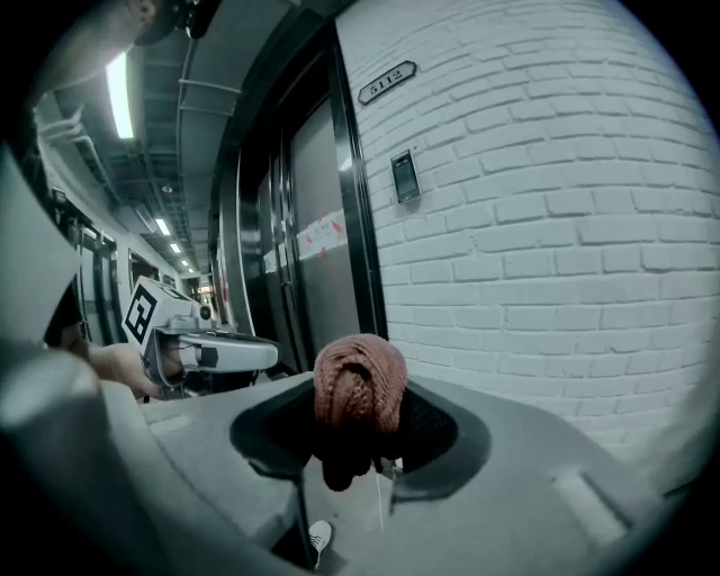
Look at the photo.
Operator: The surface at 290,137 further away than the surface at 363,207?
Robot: Yes
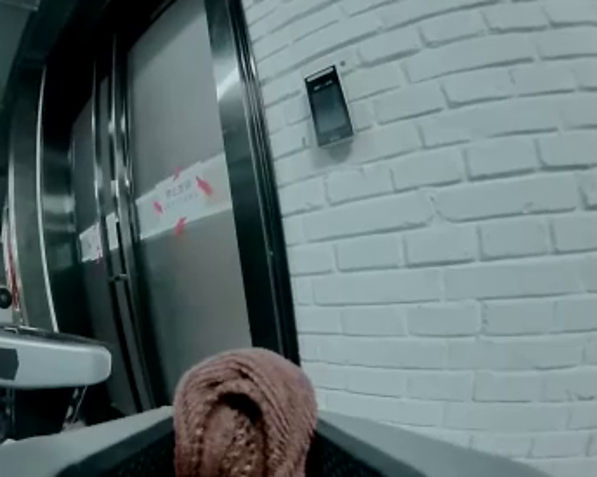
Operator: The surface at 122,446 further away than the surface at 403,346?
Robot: No
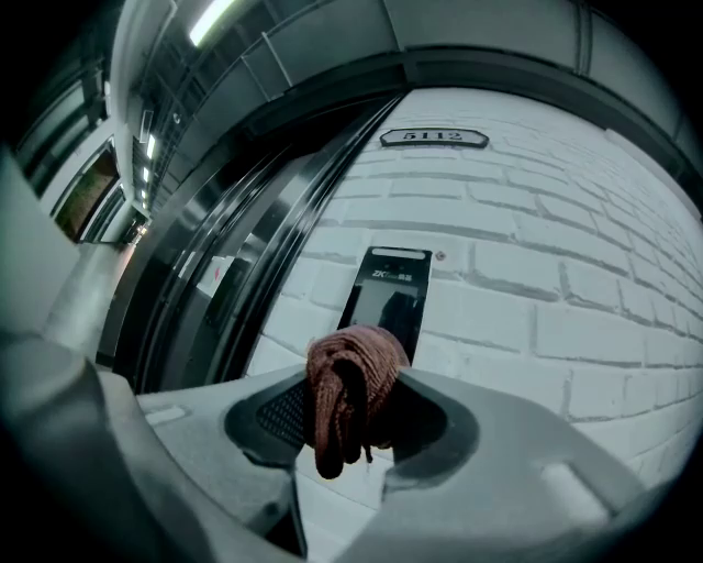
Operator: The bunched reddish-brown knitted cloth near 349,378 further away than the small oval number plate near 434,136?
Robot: No
